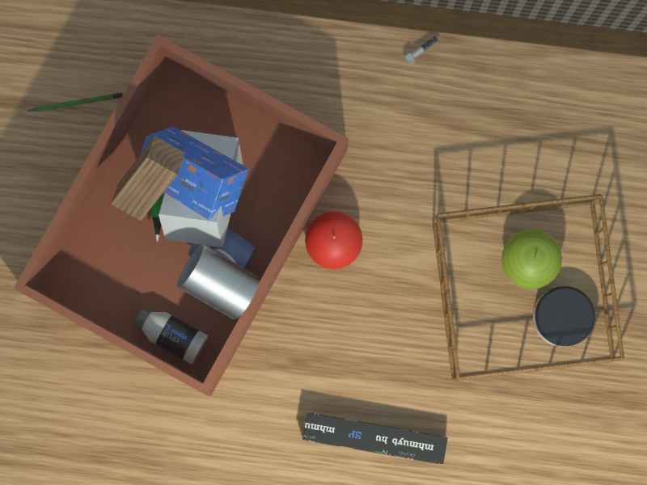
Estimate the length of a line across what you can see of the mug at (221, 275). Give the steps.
Actual span ≈ 7.3 cm
Edges: (206, 303), (232, 257)
Apparent span = √((232 − 206)² + (303 − 257)²) = 53 px
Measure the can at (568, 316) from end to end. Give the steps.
Actual span ≈ 8.6 cm
Edges: (533, 316), (594, 316)
Apparent span = 594 − 533 = 61 px
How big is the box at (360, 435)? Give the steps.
Actual span ≈ 19.8 cm
Edges: (304, 426), (445, 450)
Apparent span = √((445 − 304)² + (450 − 426)²) = 143 px
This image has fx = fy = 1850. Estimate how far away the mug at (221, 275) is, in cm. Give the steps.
Depth = focal length × actual span ÷ apparent span = 1850 × 7.3 ÷ 53 = 254.8 cm
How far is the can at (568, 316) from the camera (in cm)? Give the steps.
Depth = focal length × actual span ÷ apparent span = 1850 × 8.6 ÷ 61 = 260.8 cm
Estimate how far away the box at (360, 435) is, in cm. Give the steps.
Depth = focal length × actual span ÷ apparent span = 1850 × 19.8 ÷ 143 = 256.2 cm
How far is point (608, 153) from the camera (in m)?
2.657
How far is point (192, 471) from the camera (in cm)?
261.6
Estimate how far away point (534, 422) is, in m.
2.623
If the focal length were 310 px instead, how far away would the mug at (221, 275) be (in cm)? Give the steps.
Depth = focal length × actual span ÷ apparent span = 310 × 7.3 ÷ 53 = 42.7 cm
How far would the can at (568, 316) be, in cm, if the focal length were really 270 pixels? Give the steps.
Depth = focal length × actual span ÷ apparent span = 270 × 8.6 ÷ 61 = 38.1 cm
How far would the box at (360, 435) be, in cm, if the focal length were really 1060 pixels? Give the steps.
Depth = focal length × actual span ÷ apparent span = 1060 × 19.8 ÷ 143 = 146.8 cm
